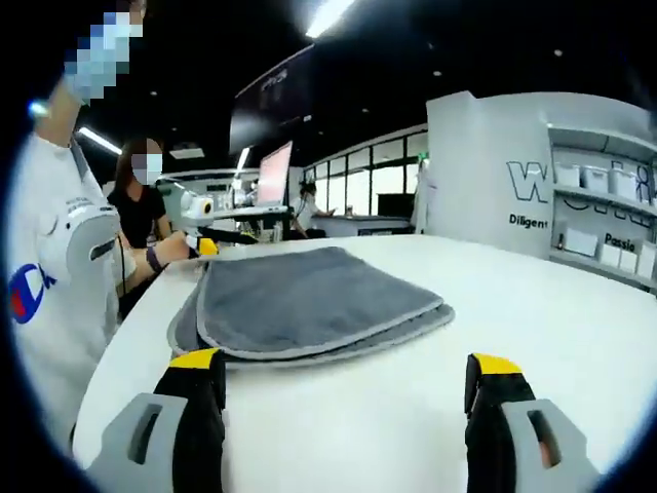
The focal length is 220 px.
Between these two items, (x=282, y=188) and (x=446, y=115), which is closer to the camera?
(x=282, y=188)

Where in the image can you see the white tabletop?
[576, 339]

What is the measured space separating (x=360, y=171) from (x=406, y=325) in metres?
5.094

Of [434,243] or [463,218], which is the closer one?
[434,243]

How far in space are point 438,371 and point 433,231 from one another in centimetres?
274.4

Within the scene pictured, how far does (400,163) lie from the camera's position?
3.796 m

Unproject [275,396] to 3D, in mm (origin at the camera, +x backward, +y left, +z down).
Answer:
(-131, 48, 103)

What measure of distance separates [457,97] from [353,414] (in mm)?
3232

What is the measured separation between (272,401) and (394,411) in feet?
0.285

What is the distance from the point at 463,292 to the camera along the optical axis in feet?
1.078

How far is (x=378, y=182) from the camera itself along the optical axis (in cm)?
440.4

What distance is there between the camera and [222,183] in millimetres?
5434

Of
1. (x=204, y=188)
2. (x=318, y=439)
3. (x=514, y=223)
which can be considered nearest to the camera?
(x=318, y=439)

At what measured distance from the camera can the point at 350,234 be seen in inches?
96.65

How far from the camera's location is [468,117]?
1.947m

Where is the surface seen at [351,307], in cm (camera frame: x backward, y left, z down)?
(-25.5, -1.4, 6.0)

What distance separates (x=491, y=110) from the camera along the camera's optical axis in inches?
67.45

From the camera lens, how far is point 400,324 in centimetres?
22.5
